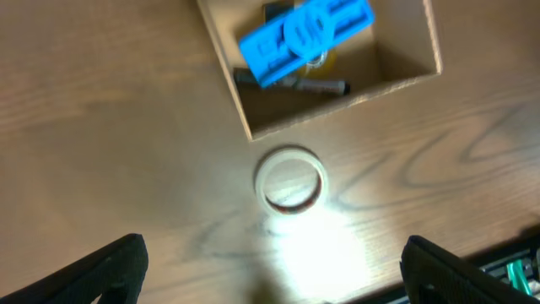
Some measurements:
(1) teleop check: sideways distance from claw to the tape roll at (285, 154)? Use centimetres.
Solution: right by 1.7 cm
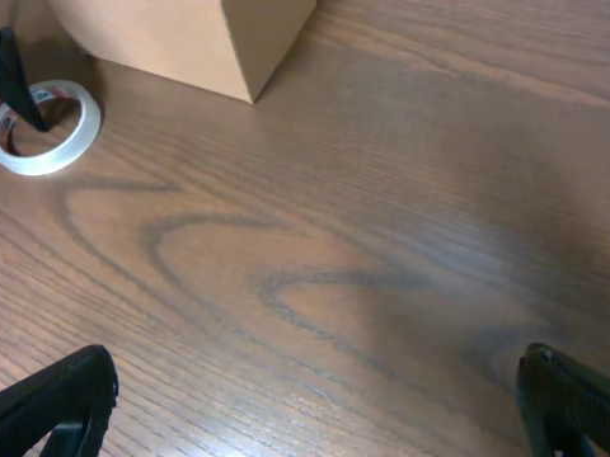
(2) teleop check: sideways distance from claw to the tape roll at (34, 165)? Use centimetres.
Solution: left by 22.6 cm
